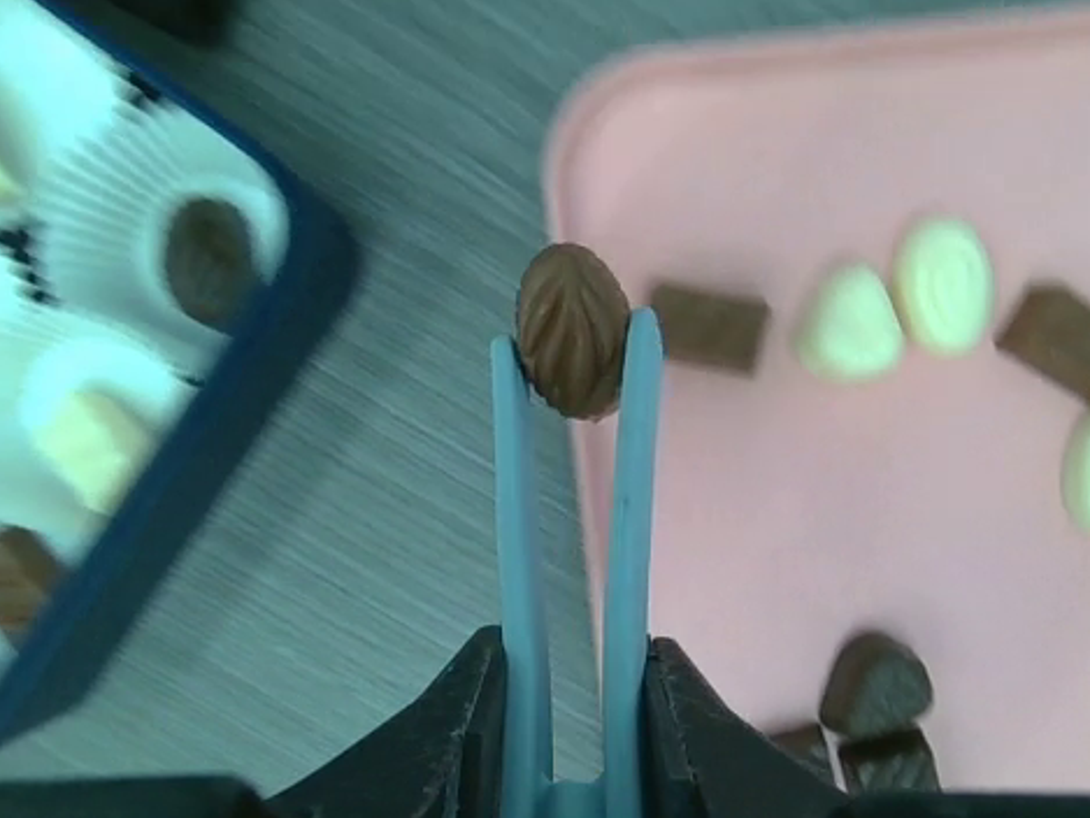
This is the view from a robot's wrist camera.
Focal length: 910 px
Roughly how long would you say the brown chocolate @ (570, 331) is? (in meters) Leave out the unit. 0.034
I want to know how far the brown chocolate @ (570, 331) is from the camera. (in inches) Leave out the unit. 6.9
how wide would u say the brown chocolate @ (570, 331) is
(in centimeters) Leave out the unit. 2.2
